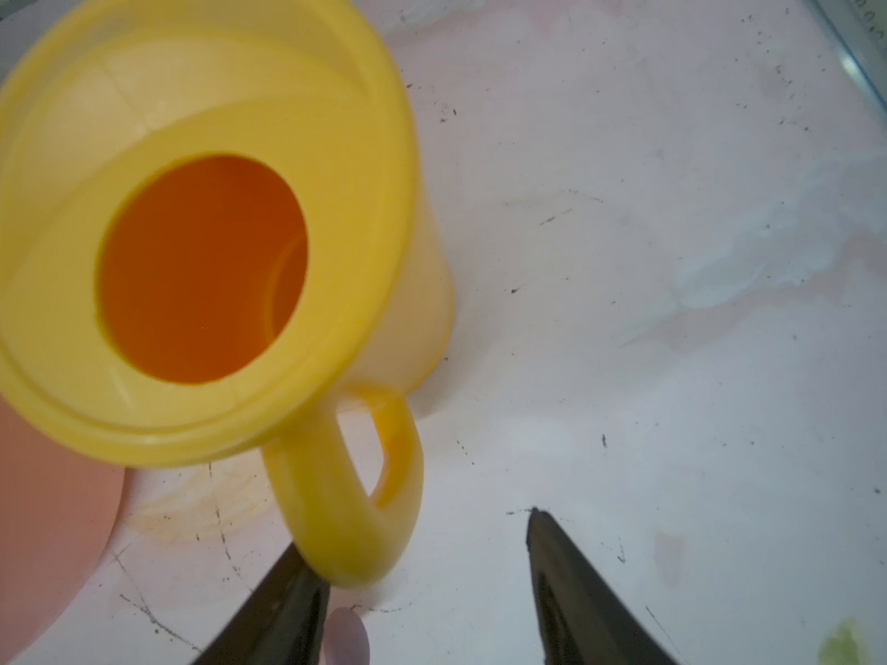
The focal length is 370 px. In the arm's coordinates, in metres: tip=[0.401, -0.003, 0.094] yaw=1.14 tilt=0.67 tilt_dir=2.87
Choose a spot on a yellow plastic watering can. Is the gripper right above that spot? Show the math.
Yellow plastic watering can: at (71, 298)
Where the gripper would land: (447, 479)
Error right in the image ~ -0.062 m
Error up in the image ~ 0.048 m
Image right, in the arm's axes = (cos(yaw), sin(yaw)) = (cos(1.14), sin(1.14)) = (0.418, 0.909)
Image up, in the arm's axes = (-sin(yaw), cos(yaw)) = (-0.909, 0.418)
Move = error right * image right + error up * image up = -0.062 * (0.418, 0.909) + 0.048 * (-0.909, 0.418) = (-0.070, -0.036) m
Goal = tip + move = (0.401, -0.003) + (-0.070, -0.036) = (0.331, -0.039) m
Length of the move = sqrt((-0.070)**2 + (-0.036)**2) = 0.079 m
Lined up (within 0.02 m)? 0.079 >= 0.02, so no
